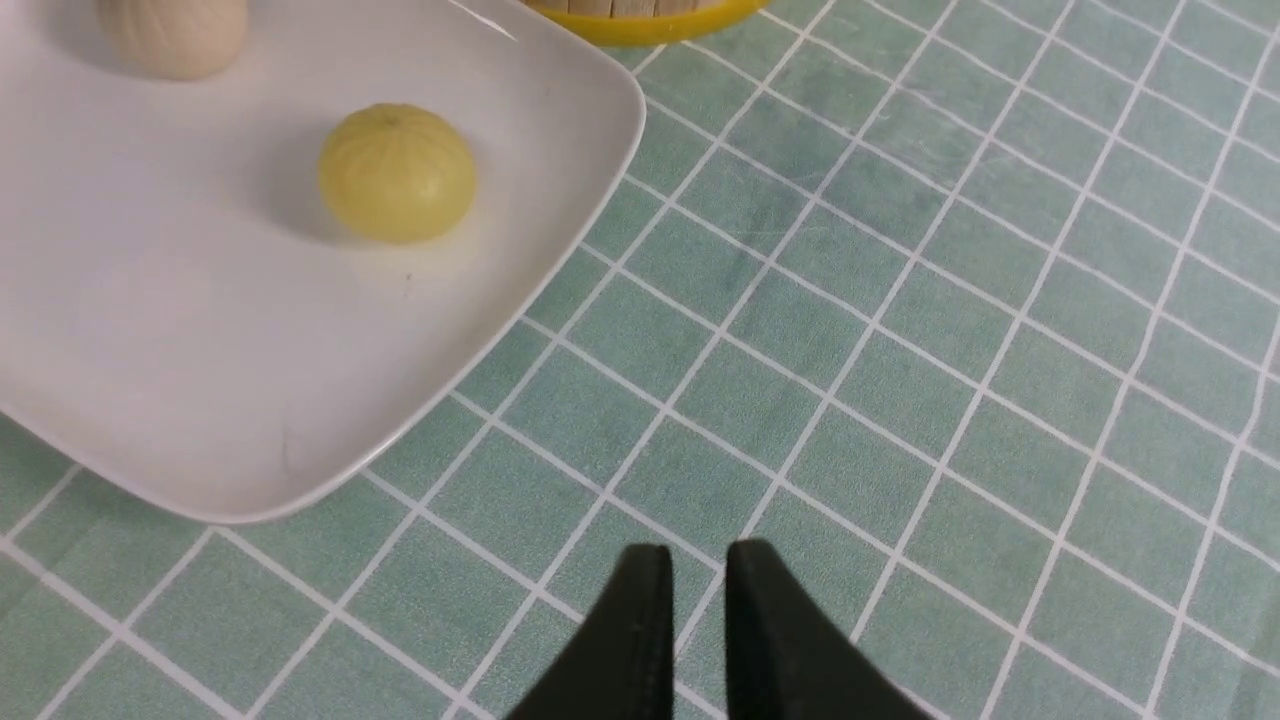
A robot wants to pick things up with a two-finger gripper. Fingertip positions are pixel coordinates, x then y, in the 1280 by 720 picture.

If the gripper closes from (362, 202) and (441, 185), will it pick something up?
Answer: No

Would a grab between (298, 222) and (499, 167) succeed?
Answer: Yes

